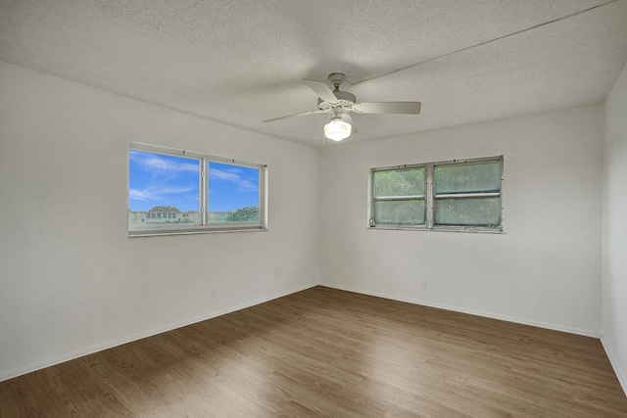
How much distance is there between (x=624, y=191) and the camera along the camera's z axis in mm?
2328

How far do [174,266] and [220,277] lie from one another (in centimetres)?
65

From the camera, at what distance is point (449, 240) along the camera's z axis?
4.11m

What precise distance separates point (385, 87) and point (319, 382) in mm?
2577

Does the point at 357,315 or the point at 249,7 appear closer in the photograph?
the point at 249,7

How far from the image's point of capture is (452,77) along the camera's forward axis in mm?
2551

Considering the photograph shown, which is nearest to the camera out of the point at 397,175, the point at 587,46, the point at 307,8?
the point at 307,8

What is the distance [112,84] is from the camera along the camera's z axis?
2.73 meters

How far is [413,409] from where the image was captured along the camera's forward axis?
6.62 feet

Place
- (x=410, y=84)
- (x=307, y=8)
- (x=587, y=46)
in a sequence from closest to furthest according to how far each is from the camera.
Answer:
1. (x=307, y=8)
2. (x=587, y=46)
3. (x=410, y=84)

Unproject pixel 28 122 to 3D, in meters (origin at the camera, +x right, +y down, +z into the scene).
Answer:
(-2.34, -0.71, 2.45)

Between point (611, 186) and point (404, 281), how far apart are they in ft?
8.46

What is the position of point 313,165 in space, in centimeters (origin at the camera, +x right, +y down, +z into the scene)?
(1, -78, 538)

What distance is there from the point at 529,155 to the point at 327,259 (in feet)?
11.0

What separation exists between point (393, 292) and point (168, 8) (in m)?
4.31

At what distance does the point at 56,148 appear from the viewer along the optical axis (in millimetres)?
2586

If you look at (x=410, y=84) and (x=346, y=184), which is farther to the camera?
(x=346, y=184)

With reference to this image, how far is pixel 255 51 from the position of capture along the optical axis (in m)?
2.15

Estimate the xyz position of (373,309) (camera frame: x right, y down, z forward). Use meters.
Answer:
(0.83, 1.39, 4.11)

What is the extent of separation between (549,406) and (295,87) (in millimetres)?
3135

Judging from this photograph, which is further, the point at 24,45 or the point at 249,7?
the point at 24,45

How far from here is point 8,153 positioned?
2352 millimetres

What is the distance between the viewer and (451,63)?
230 centimetres
